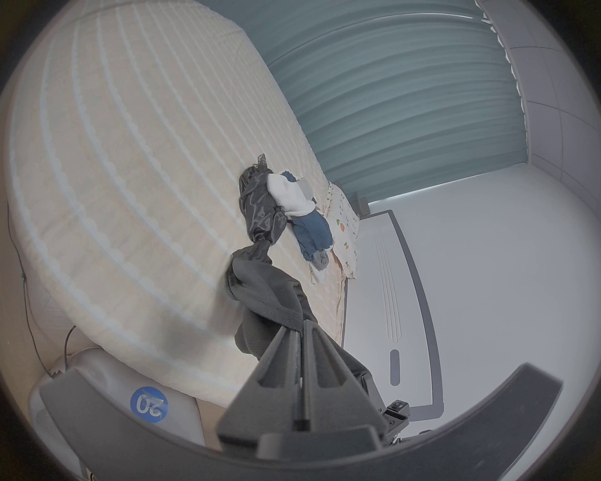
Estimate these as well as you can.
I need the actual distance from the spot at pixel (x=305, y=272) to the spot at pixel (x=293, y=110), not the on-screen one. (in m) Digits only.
1.502
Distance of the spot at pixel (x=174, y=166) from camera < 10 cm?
Nope.
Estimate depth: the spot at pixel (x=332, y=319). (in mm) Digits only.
741
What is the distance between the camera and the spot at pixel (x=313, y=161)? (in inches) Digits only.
43.6
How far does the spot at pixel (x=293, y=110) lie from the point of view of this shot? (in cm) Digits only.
127.5
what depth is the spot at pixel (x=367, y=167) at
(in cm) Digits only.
149.5
